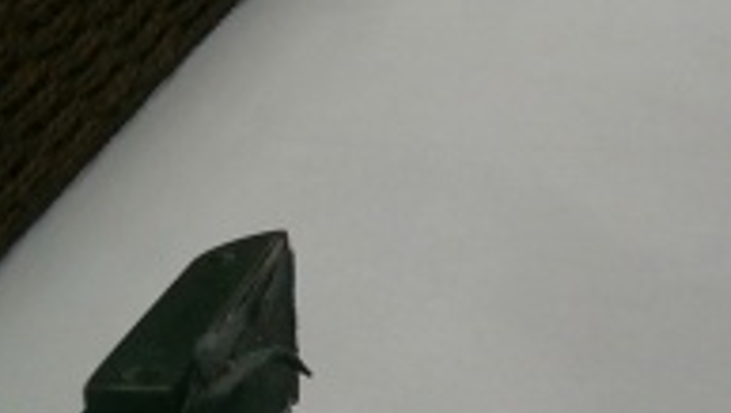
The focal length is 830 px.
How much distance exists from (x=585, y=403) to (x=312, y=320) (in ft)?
0.29

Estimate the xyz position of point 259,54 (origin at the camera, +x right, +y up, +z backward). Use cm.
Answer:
(-4.0, 6.0, -33.7)

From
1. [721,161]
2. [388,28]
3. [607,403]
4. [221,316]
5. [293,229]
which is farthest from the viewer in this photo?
[388,28]

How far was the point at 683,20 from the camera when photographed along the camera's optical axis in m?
0.25

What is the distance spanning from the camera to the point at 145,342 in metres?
0.08

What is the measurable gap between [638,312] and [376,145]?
0.11 meters

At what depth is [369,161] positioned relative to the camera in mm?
279

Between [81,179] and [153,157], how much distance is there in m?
0.03

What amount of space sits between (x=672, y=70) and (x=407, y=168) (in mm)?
89

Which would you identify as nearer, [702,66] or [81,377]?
[702,66]

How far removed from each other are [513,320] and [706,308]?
0.169 feet

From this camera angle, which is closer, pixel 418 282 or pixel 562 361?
pixel 562 361

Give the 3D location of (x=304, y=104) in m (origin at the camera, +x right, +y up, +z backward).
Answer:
(-0.021, 0.037, -0.309)

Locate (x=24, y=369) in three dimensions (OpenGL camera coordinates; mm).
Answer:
(-115, -56, -297)

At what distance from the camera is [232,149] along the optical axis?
0.31m

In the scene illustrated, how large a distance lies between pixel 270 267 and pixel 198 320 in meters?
0.01

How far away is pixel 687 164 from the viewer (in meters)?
0.22

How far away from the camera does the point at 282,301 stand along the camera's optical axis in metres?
0.10

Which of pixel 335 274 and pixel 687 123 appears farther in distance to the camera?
pixel 335 274

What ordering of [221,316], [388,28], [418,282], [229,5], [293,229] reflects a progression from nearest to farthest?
1. [221,316]
2. [418,282]
3. [293,229]
4. [388,28]
5. [229,5]

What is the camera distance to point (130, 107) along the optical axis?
34.7 cm

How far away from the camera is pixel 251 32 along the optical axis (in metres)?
0.35

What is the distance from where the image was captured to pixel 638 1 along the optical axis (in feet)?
0.87
